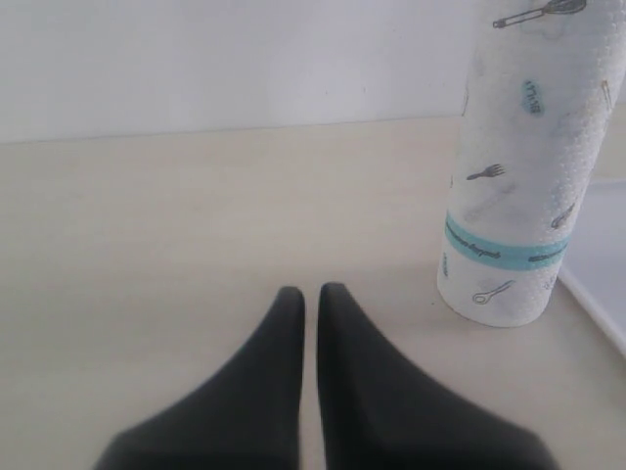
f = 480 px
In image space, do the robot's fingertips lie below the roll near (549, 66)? yes
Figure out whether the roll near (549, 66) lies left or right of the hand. right
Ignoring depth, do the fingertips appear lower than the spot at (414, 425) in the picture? no
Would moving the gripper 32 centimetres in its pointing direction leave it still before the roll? no
